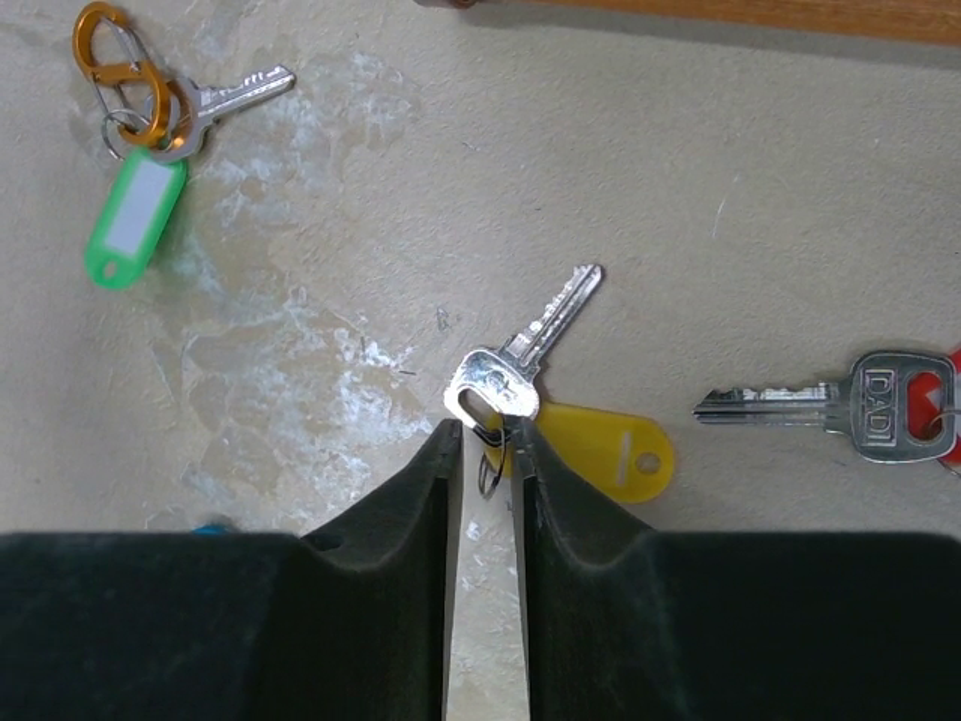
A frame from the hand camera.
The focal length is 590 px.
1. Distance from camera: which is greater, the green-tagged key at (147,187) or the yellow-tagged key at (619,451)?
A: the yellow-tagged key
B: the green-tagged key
B: the green-tagged key
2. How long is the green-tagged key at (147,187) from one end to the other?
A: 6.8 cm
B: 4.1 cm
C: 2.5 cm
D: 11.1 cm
B: 4.1 cm
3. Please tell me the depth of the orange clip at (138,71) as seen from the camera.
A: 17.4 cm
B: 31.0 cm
A: 17.4 cm
